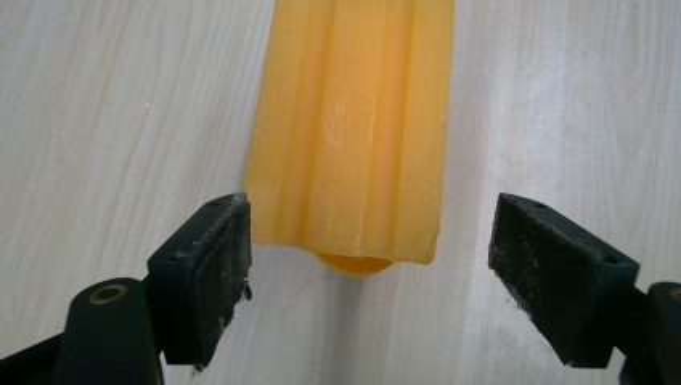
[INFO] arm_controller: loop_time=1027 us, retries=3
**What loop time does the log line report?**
1027 us

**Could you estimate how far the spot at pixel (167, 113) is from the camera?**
The spot at pixel (167, 113) has a depth from the camera of 232 millimetres.

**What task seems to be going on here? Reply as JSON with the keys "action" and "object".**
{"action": "reaching to grasp", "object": "orange ridged object"}

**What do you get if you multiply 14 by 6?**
84

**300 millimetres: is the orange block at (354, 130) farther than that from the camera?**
Nope.

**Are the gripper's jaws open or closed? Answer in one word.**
Open

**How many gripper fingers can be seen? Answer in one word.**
Two

